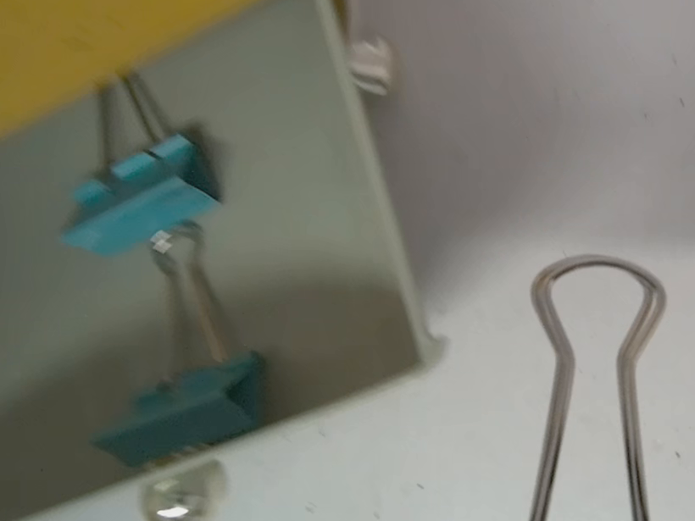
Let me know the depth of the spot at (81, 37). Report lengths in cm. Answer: around 15.6 centimetres
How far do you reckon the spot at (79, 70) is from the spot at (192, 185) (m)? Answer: around 0.070 metres
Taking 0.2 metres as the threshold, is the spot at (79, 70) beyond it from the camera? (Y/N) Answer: N
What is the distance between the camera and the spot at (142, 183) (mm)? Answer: around 235 millimetres
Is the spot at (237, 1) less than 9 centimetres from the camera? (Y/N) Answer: N
